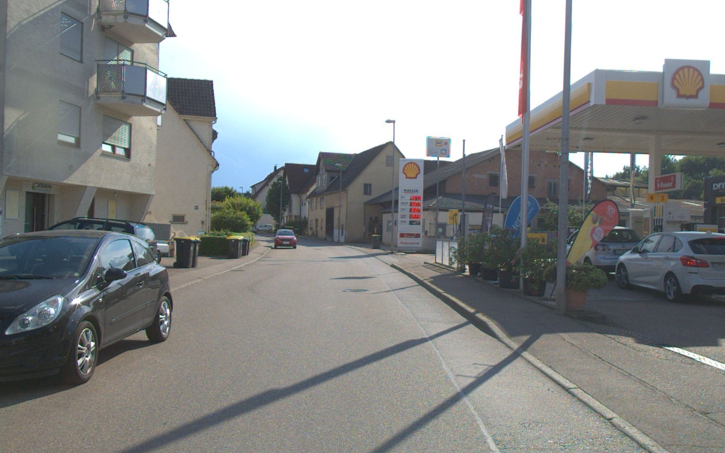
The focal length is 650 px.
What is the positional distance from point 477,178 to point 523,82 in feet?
157

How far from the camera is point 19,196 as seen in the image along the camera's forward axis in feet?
68.8

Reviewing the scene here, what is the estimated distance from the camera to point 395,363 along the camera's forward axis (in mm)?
7505

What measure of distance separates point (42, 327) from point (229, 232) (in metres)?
37.6

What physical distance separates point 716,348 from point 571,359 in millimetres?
2372

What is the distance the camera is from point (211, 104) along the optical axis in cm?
3954

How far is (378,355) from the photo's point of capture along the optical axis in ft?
26.4

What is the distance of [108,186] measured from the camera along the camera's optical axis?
951 inches

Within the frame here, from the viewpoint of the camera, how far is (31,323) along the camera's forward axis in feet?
19.9

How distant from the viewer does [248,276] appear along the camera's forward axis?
69.8 feet

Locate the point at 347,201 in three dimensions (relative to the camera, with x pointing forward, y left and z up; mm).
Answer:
(71779, 1638, 2659)

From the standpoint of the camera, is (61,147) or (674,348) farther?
(61,147)

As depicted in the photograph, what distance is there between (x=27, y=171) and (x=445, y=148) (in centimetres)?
1605

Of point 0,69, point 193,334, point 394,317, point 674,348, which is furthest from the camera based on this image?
point 0,69

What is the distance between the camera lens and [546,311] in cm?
1120

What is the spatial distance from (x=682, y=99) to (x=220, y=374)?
14566 millimetres

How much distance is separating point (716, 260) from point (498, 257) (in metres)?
4.74

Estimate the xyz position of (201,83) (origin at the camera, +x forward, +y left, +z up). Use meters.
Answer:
(40.80, 10.10, 8.54)

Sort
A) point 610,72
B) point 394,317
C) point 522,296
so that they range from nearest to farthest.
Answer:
point 394,317
point 522,296
point 610,72

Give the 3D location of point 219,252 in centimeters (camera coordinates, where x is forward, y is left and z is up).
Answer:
(3684, 810, -138)

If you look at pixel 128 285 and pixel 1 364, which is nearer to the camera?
pixel 1 364

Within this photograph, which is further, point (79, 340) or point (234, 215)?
point (234, 215)

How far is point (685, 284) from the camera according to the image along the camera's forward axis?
46.8 feet
